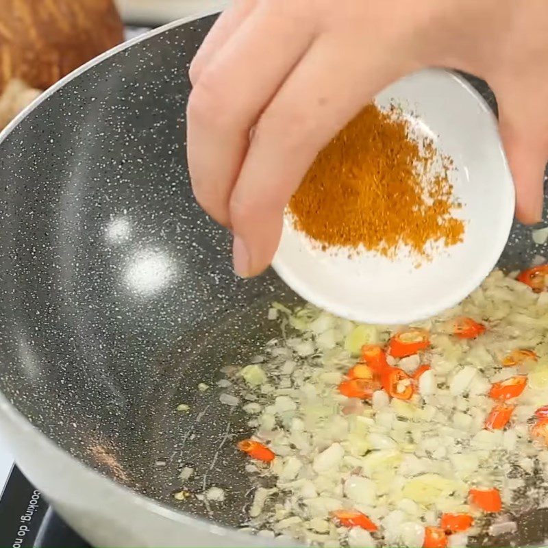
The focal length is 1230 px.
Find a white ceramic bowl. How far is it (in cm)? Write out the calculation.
Position in the image: (447, 266)
Edge pixels: (351, 318), (490, 110)
Size in pixels = √((490 - 351)² + (318 - 110)²) = 250 px
Real size ≈ 8.7 cm
Distance = focal length · real size / size in pixels = 1230 · 8.7 / 250 = 42.8 cm
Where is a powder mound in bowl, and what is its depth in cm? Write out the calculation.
Position in the image: (378, 190)
Edge pixels: (303, 181), (459, 204)
Size in pixels = √((459 - 303)² + (204 - 181)²) = 158 px
Real size ≈ 5.3 cm
Distance = focal length · real size / size in pixels = 1230 · 5.3 / 158 = 41.3 cm
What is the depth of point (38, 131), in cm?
44.2
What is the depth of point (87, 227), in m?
0.456
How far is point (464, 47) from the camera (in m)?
0.361
